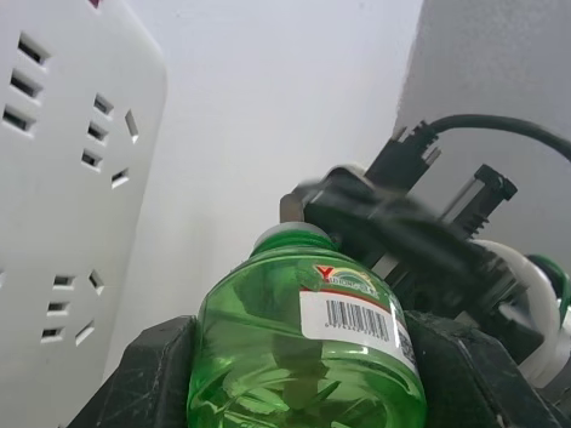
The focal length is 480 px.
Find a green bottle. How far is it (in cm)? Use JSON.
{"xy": [306, 391], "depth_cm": 8.0}
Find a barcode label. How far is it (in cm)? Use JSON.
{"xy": [330, 315], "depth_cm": 8.1}
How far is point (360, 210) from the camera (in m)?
0.13
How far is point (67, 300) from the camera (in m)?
0.11
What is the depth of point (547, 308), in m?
0.17
